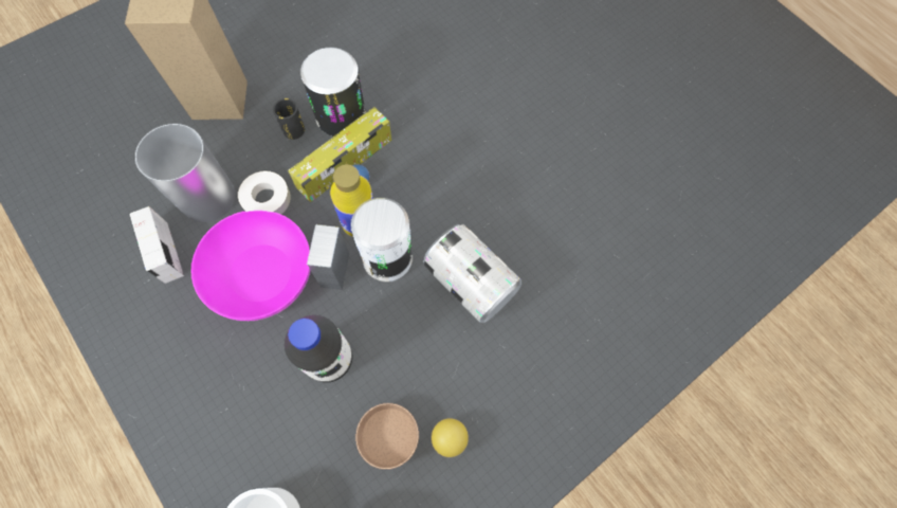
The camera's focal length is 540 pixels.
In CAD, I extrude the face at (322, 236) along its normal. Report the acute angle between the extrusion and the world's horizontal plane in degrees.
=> Approximately 90°.
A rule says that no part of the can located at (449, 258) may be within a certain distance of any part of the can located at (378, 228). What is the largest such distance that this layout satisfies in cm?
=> Approximately 1.8 centimetres.
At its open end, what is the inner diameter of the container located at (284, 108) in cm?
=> Approximately 2.9 centimetres.
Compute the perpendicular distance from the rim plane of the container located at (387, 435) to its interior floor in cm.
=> Approximately 2.7 centimetres.
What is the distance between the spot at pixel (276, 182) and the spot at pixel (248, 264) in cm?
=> Approximately 11.9 centimetres.
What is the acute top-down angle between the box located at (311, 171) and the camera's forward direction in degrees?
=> Approximately 42°.
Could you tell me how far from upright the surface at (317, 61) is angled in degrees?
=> Approximately 90°.
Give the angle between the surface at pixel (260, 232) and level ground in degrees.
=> Approximately 34°.
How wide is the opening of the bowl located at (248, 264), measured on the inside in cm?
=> Approximately 14.3 centimetres.
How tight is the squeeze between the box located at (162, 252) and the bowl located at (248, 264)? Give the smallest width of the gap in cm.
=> Approximately 2.7 centimetres.
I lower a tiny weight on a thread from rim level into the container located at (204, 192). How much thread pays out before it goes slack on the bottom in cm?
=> Approximately 11.7 centimetres.
